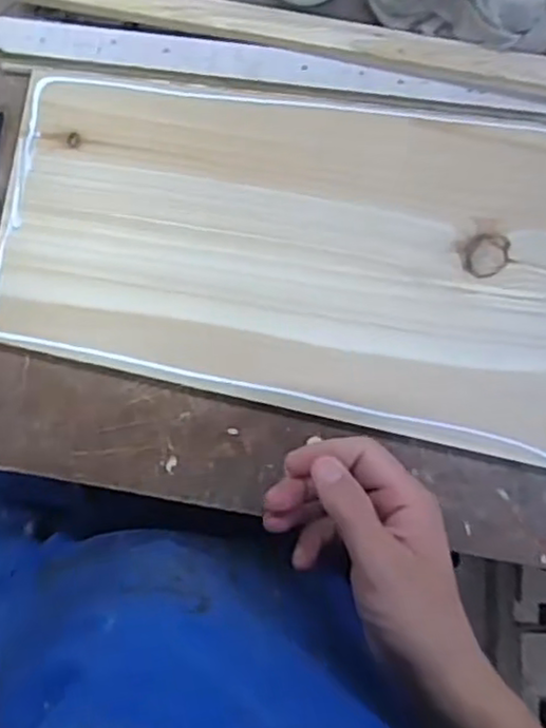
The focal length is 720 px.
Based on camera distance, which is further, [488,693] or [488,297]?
[488,297]

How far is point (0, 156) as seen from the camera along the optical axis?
1.592 ft

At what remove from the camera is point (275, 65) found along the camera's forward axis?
501 mm

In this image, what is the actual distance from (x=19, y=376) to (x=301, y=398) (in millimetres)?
196

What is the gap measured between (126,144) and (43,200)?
0.071m

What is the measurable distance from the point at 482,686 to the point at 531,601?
31.87 inches

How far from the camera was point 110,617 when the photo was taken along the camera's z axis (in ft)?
1.138

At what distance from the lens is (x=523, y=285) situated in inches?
20.34

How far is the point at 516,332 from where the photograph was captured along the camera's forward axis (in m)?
0.518

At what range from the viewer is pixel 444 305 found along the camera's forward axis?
510 millimetres

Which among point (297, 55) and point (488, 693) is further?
point (297, 55)

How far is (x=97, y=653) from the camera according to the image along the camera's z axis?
309 mm

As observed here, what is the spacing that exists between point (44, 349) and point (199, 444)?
0.124m

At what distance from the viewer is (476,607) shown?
1.200 meters

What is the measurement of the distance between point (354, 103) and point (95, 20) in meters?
0.198

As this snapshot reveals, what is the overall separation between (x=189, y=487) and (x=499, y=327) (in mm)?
236

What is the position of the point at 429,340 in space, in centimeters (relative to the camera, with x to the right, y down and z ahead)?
(10.5, -1.8, 51.6)

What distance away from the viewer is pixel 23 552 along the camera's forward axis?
563mm

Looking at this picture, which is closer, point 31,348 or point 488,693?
point 488,693

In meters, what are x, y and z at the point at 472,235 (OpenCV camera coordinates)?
(0.138, -0.092, 0.526)

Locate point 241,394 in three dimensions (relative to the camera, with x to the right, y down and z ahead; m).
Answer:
(-0.023, 0.019, 0.500)
